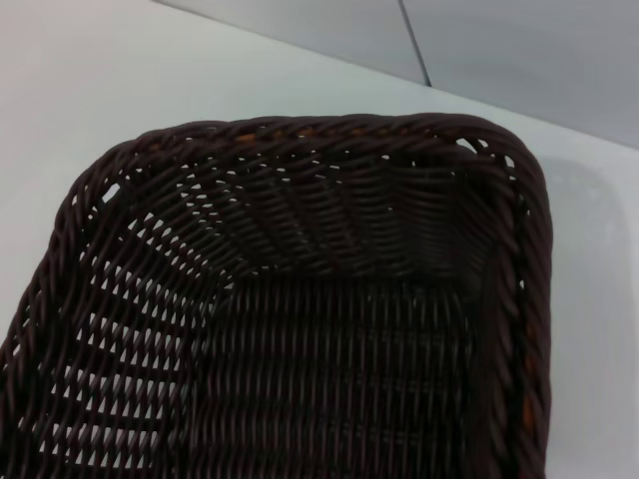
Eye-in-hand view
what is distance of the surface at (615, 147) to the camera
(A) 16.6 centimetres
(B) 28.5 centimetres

B

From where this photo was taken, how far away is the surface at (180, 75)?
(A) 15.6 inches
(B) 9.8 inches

A

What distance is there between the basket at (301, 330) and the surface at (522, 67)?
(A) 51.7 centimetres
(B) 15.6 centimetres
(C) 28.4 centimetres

B

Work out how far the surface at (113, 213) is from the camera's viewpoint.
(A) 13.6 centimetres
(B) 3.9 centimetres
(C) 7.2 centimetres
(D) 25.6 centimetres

D

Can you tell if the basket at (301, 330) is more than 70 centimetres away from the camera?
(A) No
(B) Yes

A

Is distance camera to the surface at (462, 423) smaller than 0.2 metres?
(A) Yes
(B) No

B

